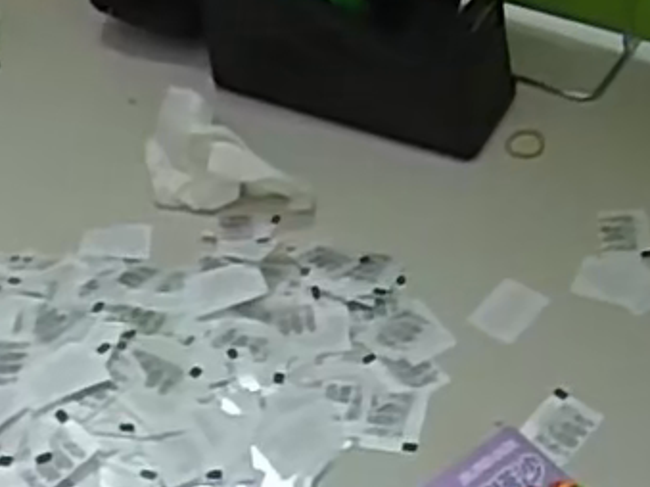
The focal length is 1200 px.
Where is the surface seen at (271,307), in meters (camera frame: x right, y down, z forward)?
(-0.023, 0.028, 0.527)

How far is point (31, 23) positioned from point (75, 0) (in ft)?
0.093

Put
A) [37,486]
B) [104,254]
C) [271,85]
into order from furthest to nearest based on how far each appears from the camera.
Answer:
[271,85], [104,254], [37,486]

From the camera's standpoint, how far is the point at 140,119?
0.627 meters

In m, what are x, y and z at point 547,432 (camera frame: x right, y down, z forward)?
(0.088, 0.075, 0.473)

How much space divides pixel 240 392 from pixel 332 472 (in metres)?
0.051

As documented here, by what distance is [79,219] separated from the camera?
0.589 metres

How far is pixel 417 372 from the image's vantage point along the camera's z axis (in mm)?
500

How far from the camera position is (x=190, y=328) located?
508 millimetres

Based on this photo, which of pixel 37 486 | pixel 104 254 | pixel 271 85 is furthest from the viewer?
pixel 271 85

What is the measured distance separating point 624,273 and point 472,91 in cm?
11.6

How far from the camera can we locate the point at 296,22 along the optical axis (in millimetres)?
586

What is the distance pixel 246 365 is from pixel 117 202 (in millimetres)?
135

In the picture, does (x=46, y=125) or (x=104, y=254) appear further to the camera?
(x=46, y=125)

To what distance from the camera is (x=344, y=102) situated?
593 millimetres

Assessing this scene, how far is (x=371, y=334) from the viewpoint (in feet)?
1.687

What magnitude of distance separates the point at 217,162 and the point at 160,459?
0.495 ft

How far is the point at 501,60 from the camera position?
577mm

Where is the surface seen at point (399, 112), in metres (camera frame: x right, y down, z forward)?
(0.036, -0.063, 0.579)

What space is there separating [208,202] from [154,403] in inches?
5.07

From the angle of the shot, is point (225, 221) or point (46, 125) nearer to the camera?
point (225, 221)

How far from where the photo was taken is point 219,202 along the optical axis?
1.862ft

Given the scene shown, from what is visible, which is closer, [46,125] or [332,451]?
[332,451]
